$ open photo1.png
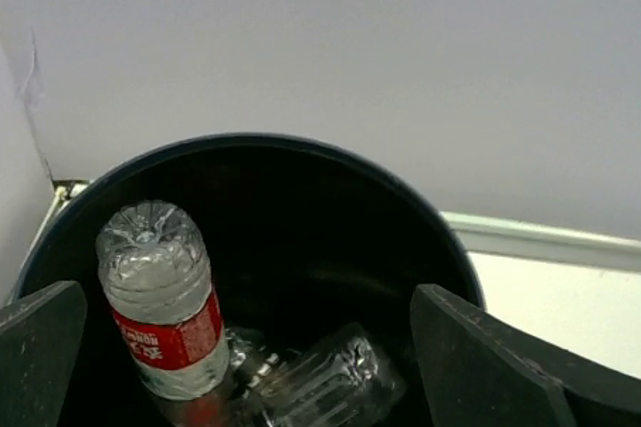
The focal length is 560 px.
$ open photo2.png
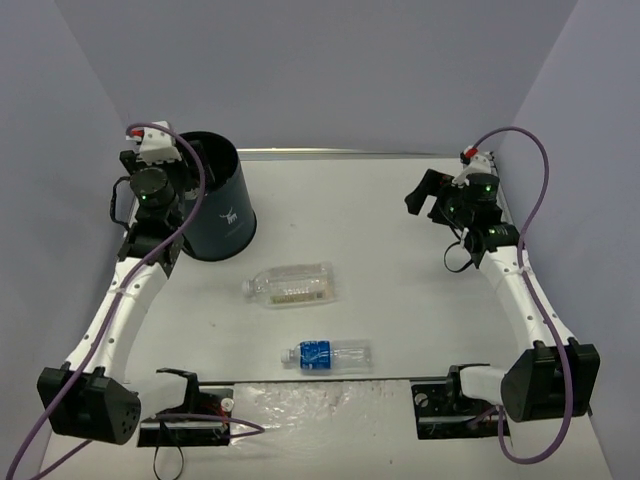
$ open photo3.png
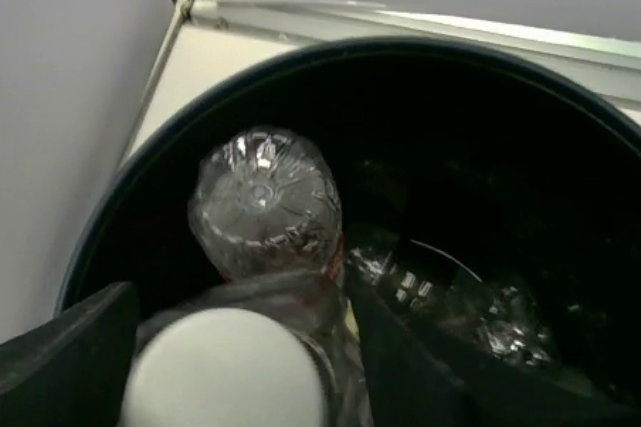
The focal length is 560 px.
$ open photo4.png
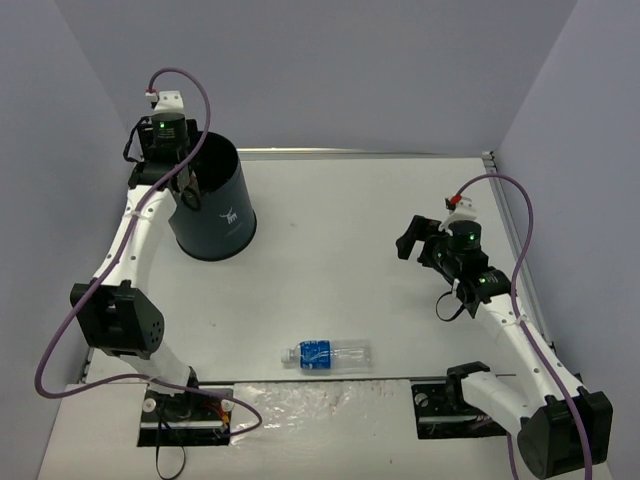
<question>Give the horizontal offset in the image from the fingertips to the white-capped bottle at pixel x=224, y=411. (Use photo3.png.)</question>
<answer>Left: 0.5 centimeters</answer>
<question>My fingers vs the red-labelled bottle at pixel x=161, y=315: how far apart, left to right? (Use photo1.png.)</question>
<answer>Left: 5.3 centimeters</answer>
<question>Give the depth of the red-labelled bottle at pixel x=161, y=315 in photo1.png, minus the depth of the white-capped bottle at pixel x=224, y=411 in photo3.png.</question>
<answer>16.6 centimeters</answer>
